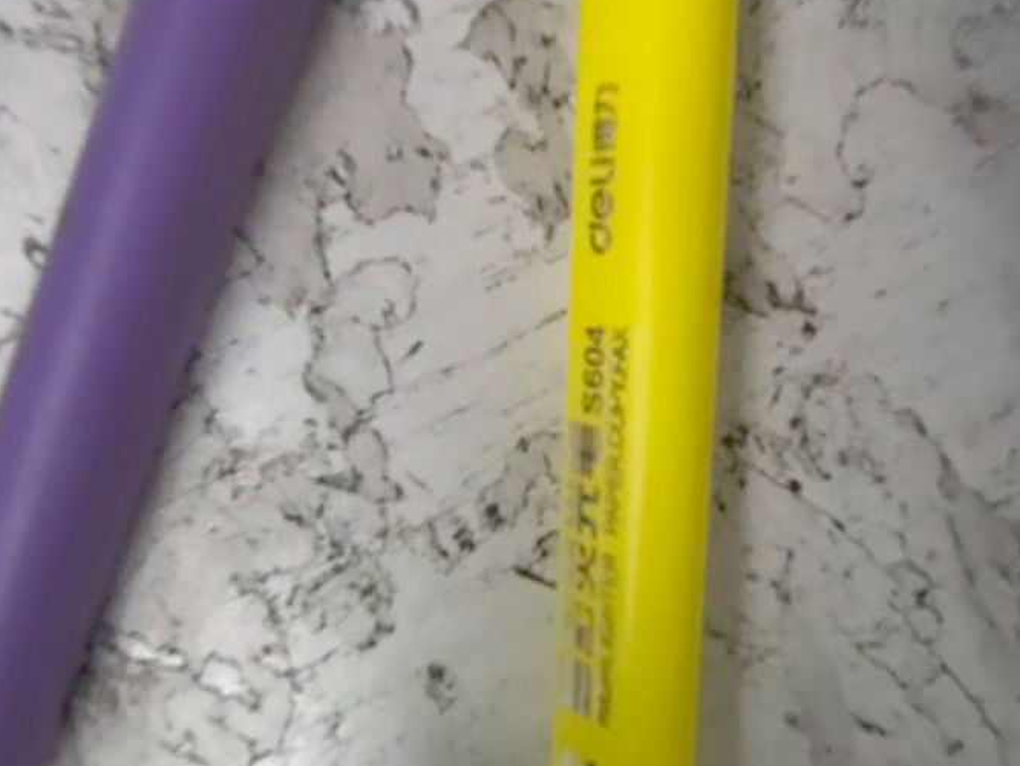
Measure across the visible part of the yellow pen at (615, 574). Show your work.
Physical size ≈ 1.5 cm
Opposite edges: (557, 573), (709, 578)
Size in the image = sqrt((709 - 557)^2 + (578 - 573)^2) = 152 px
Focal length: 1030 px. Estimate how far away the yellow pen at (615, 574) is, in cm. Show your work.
Depth = focal length * physical size / size in the image = 1030 * 1.5 / 152 = 10.2 cm
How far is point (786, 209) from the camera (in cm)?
10.8
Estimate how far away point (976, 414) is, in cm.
11.0
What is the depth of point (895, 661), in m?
0.113
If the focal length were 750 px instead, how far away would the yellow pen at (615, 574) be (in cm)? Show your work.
Depth = focal length * physical size / size in the image = 750 * 1.5 / 152 = 7.4 cm
